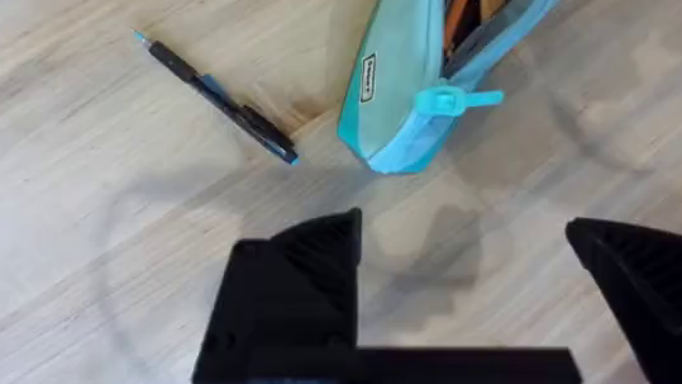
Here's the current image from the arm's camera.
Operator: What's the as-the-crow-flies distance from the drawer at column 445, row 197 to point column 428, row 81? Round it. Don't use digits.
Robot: Can't see any drawer
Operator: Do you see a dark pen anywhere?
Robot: Yes
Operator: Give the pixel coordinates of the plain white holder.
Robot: No plain white holder in this image
